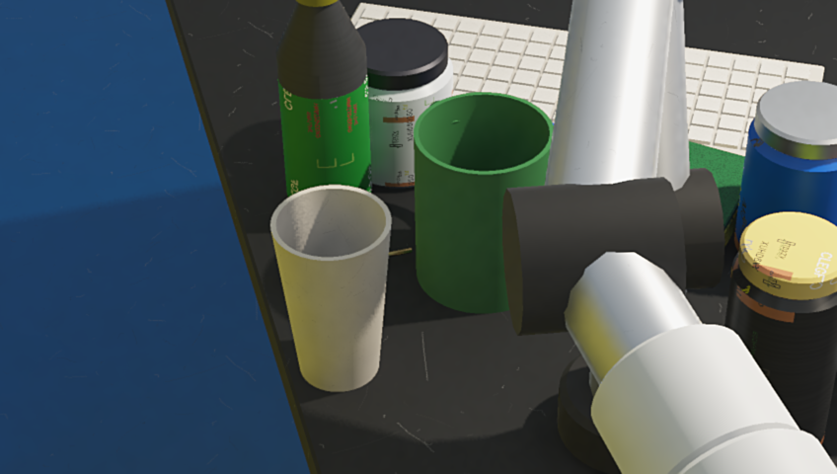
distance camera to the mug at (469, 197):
1026 millimeters
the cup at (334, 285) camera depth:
967 millimeters
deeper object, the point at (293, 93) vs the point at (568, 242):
the point at (293, 93)
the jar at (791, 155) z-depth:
1042 millimeters
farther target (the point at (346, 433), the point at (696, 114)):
the point at (696, 114)
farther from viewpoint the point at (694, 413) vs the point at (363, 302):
the point at (363, 302)
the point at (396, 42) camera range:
1149 millimeters
